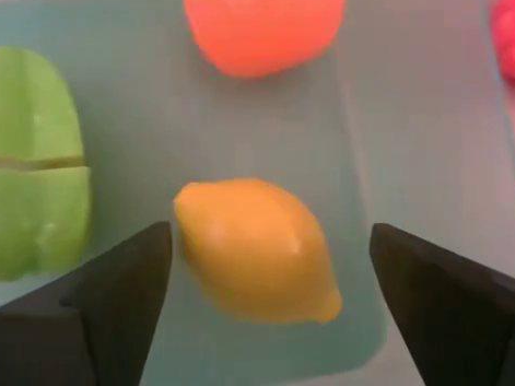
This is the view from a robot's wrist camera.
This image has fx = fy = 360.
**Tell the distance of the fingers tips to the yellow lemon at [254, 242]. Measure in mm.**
8 millimetres

